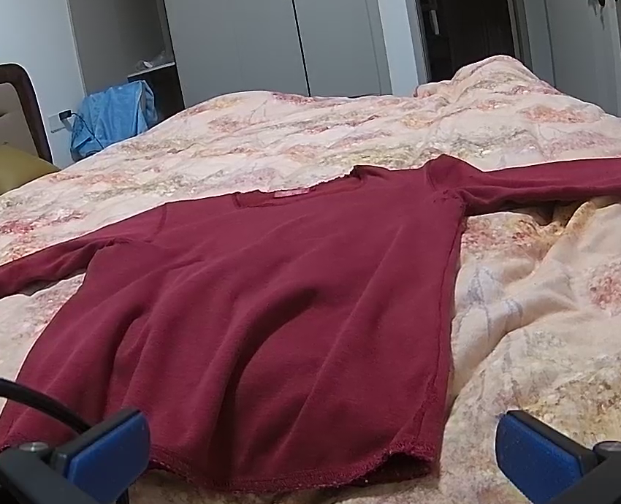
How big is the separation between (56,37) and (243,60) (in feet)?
3.816

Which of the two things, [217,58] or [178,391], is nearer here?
[178,391]

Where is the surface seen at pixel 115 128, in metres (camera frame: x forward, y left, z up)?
(2.894, 1.116, 0.712)

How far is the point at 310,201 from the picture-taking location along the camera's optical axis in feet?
2.116

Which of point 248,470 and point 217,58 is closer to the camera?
point 248,470

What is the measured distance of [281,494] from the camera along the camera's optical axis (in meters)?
0.291

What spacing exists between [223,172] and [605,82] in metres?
2.055

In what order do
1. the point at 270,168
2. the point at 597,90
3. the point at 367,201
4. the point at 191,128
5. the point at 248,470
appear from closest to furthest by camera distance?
the point at 248,470
the point at 367,201
the point at 270,168
the point at 191,128
the point at 597,90

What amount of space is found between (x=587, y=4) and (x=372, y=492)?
2.642 m

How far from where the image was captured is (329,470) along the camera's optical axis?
0.906ft

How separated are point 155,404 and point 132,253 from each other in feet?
0.879

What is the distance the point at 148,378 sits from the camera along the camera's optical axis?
33.9 cm

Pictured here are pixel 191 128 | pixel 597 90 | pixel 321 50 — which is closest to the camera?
pixel 191 128

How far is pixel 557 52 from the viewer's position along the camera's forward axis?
2.749 meters

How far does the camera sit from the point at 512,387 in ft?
0.892

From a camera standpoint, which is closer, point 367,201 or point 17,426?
point 17,426

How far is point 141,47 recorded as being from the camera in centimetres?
357.4

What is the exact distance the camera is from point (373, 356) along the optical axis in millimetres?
323

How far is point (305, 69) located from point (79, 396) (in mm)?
3015

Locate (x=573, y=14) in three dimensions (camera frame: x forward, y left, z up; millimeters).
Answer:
(2336, -1333, 1233)

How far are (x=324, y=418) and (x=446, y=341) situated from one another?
0.292 ft

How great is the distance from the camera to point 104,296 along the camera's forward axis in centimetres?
47.6

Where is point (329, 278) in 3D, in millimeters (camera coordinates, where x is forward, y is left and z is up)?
(419, -15, -21)
